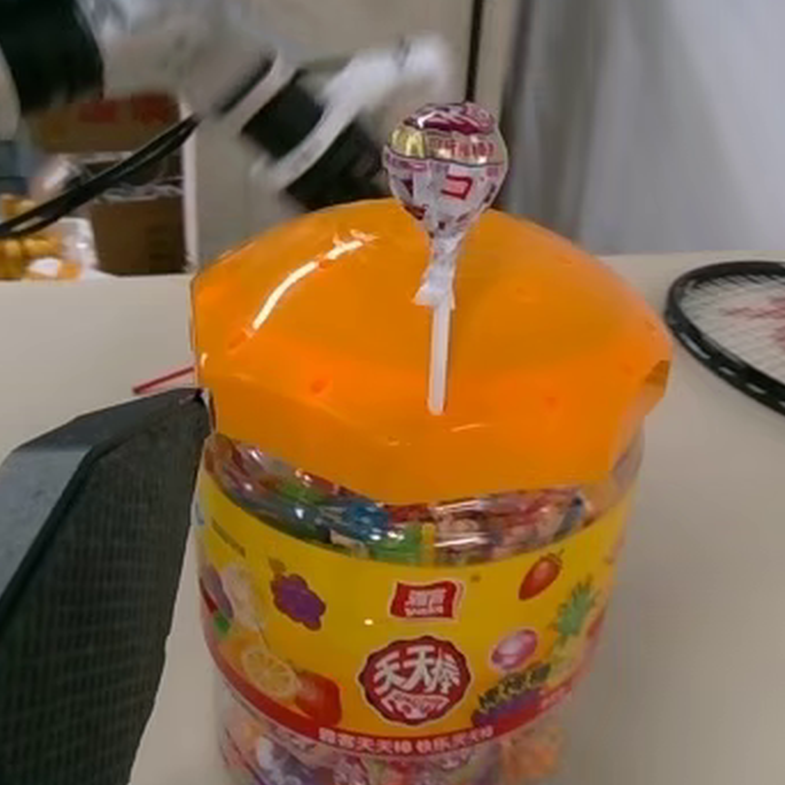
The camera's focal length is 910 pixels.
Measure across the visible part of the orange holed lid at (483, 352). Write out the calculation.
Physical size ≈ 13.6 cm
Edges: (196, 352), (669, 352)
Apparent size = 669 - 196 = 473 px
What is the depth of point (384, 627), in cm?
24.8
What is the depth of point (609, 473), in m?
0.25
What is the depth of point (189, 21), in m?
0.38
